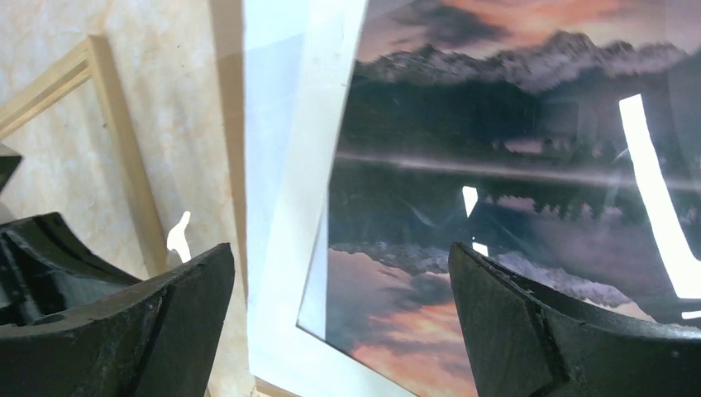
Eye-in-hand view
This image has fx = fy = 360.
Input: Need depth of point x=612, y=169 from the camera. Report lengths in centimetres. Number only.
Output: 15.9
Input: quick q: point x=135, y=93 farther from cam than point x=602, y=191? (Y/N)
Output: Y
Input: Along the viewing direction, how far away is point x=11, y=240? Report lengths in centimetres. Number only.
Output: 23.0
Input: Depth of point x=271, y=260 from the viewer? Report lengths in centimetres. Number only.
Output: 26.9
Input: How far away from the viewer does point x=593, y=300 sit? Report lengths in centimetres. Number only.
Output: 17.2
